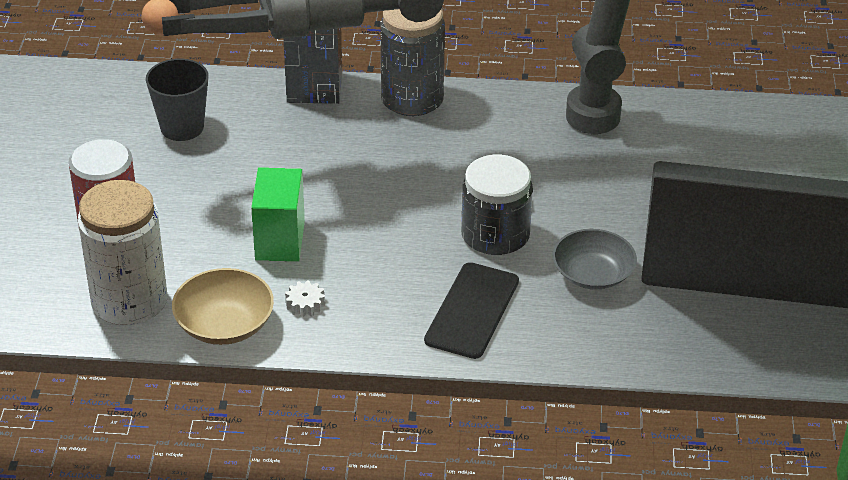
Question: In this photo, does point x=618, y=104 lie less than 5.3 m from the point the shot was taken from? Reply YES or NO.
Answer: YES

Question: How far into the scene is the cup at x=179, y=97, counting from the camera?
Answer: ~2.28 m

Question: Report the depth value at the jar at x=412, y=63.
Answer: ~2.32 m

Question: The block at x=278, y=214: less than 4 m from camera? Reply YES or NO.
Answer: YES

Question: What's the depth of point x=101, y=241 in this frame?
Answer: ~2.00 m

